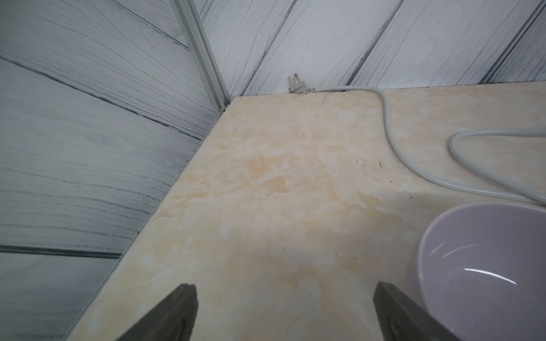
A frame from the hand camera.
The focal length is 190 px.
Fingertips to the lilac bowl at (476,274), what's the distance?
roughly 0.16 meters
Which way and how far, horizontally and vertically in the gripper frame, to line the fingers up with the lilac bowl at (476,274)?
right: 0.15 meters, down: 0.04 meters
